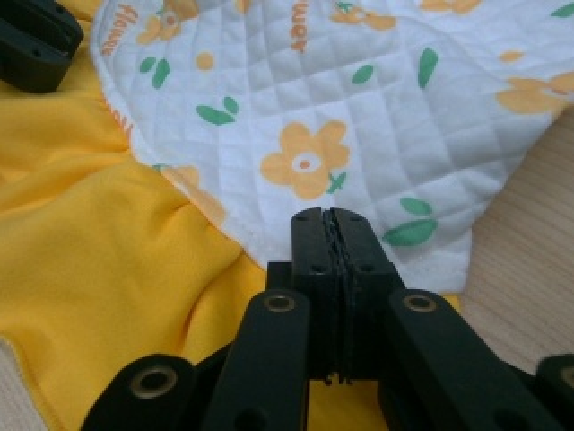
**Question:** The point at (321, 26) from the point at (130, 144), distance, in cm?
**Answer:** 7.3

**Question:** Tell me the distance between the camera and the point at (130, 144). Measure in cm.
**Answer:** 12.7

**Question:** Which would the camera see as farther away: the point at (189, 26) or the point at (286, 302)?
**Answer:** point at (189, 26)

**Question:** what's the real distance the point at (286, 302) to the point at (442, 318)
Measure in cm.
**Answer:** 2.7

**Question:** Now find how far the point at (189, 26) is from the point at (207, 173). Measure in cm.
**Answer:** 8.2

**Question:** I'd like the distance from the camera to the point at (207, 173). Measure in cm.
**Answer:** 11.0

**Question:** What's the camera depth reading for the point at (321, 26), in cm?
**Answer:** 12.6

